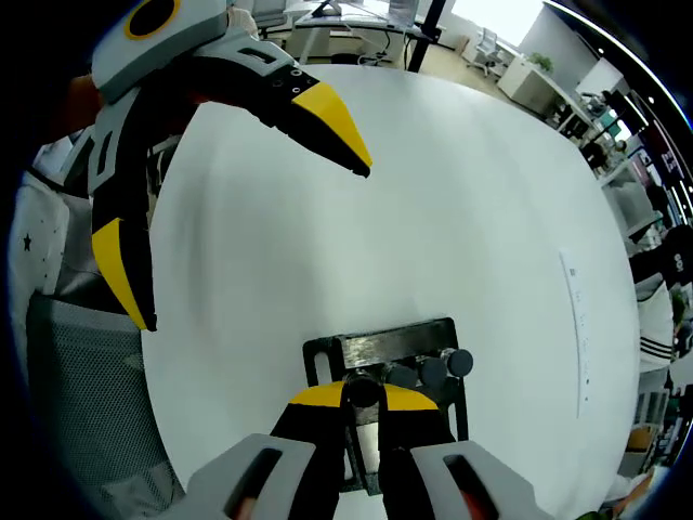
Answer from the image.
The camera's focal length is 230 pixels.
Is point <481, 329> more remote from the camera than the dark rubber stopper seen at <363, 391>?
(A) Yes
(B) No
(A) Yes
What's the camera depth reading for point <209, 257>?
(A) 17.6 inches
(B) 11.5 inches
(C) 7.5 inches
(C) 7.5 inches
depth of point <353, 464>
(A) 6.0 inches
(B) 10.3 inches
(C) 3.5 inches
(A) 6.0 inches
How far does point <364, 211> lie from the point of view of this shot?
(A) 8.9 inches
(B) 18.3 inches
(A) 8.9 inches
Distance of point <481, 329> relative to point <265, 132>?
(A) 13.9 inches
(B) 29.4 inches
(A) 13.9 inches
